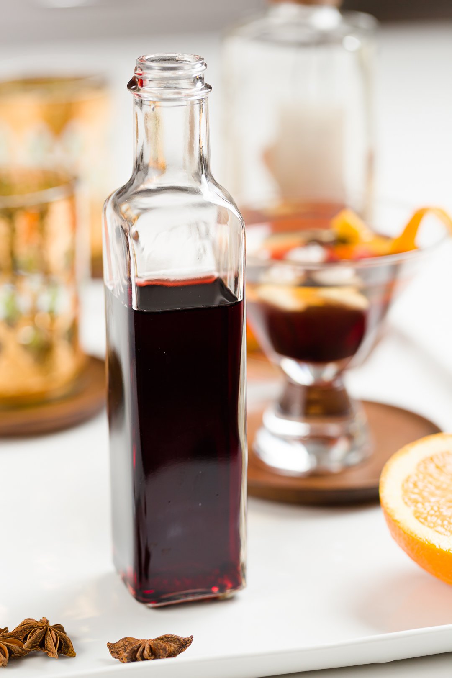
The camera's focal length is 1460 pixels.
Work out how long the glass foot base is. Roughly is fine.

5 cm

Work out how long the clear glass decanter seen at (177,350) is. Roughly is fine.

20 cm

Work out how long the star anise pod seen at (148,648) is. Roughly is fine.

3 cm

Figure out whether the star anise pod seen at (148,648) or the wooden coaster seen at (350,479) is nearer the camera.

The star anise pod

From this photo, how wide is the clear glass decanter seen at (177,350)? Roughly is fine.

5 cm

